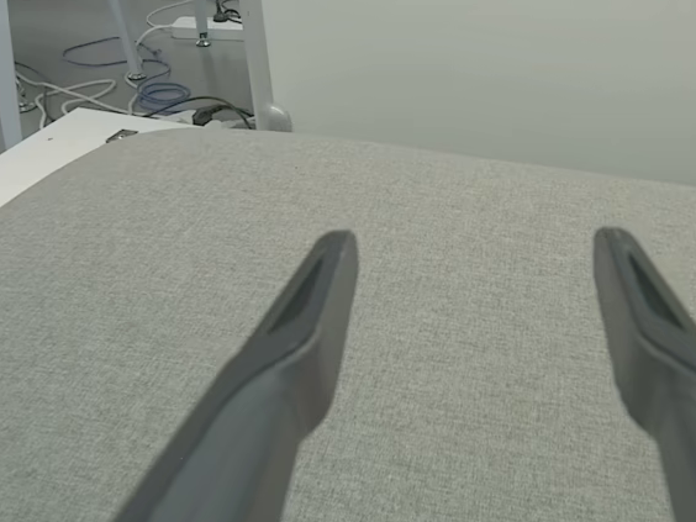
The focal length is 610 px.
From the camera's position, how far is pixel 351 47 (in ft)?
2.25

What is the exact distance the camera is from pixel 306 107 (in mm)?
767

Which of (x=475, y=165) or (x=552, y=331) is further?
(x=475, y=165)

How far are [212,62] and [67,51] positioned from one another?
36.7 centimetres

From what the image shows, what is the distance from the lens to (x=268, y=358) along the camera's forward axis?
8.0 cm

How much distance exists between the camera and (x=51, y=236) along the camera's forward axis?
0.40m

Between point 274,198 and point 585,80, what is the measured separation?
38.6cm

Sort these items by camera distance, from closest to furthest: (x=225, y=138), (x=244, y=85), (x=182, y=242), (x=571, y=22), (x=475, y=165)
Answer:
(x=182, y=242) < (x=475, y=165) < (x=225, y=138) < (x=571, y=22) < (x=244, y=85)

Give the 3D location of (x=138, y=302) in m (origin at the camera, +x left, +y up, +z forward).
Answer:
(0.107, -0.021, 0.337)

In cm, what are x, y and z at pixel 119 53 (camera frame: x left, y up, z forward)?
(57.5, 52.9, 159.0)

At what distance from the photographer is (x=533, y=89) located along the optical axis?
2.067 feet

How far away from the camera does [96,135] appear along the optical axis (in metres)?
0.90

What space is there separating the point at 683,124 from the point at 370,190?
395 millimetres

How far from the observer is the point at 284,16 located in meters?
0.70

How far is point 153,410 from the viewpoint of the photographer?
283 mm

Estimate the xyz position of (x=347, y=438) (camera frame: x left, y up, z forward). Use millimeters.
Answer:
(-1, -74, 261)

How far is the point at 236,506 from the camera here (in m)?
0.07

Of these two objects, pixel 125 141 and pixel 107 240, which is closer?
pixel 107 240

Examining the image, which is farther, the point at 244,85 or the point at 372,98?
the point at 244,85

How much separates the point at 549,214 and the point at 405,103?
368 mm

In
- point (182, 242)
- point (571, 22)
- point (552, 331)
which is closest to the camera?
point (552, 331)

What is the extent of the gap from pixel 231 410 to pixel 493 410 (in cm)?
21.0

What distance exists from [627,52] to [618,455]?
471 mm
